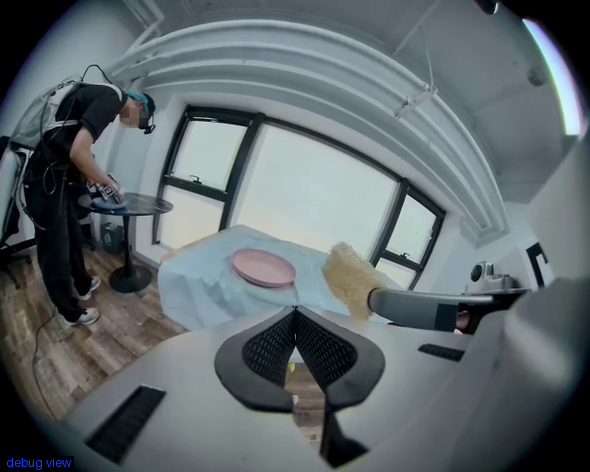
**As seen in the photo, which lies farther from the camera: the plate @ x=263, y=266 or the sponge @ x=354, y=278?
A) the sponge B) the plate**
B

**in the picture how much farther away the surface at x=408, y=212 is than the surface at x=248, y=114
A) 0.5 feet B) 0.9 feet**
B

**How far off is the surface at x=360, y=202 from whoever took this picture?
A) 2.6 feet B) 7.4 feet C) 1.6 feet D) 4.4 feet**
D

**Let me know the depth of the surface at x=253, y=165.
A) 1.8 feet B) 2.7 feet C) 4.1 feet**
C

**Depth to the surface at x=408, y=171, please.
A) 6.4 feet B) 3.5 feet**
B

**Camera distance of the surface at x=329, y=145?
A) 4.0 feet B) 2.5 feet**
A

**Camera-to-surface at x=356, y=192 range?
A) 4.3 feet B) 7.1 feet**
A

